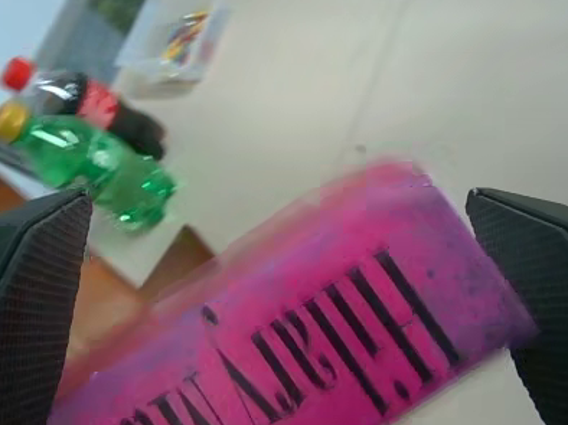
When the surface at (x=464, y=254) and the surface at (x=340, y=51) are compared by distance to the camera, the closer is the surface at (x=464, y=254).
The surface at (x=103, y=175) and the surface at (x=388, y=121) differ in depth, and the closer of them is the surface at (x=388, y=121).
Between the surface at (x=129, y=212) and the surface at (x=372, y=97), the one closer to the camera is the surface at (x=372, y=97).
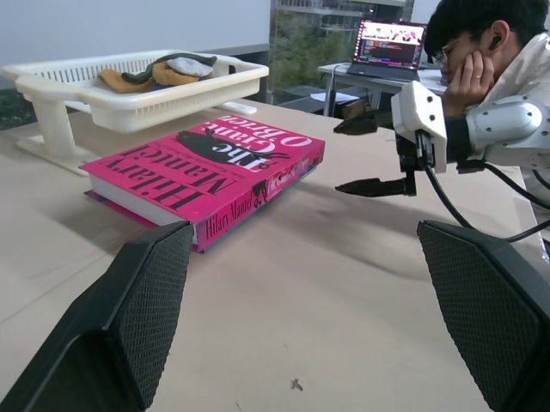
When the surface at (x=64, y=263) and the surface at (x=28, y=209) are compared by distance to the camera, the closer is the surface at (x=64, y=263).
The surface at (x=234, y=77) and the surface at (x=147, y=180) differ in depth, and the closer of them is the surface at (x=147, y=180).
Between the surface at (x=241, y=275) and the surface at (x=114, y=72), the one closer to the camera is the surface at (x=241, y=275).
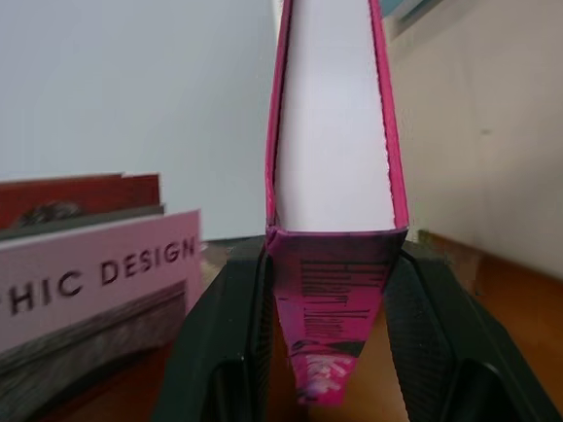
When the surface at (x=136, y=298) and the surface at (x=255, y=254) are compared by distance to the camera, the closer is the surface at (x=255, y=254).
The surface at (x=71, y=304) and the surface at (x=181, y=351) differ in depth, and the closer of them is the surface at (x=181, y=351).
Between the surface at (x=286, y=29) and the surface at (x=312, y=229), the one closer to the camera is the surface at (x=312, y=229).
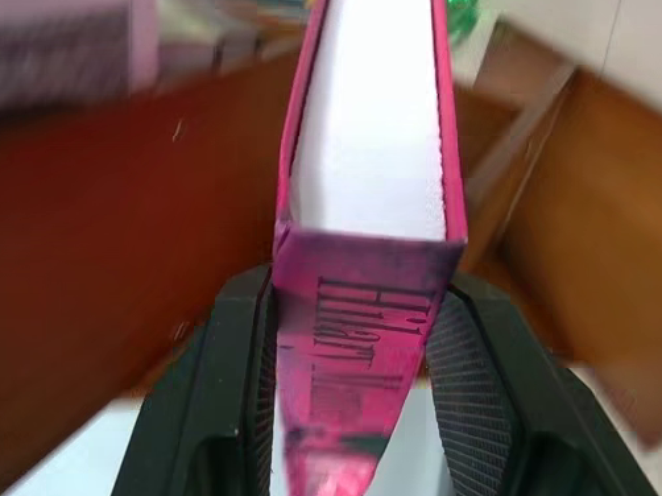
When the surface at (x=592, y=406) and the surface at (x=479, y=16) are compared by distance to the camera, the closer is the surface at (x=592, y=406).
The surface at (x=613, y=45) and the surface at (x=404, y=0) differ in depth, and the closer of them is the surface at (x=404, y=0).
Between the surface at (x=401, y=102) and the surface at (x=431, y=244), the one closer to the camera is the surface at (x=431, y=244).
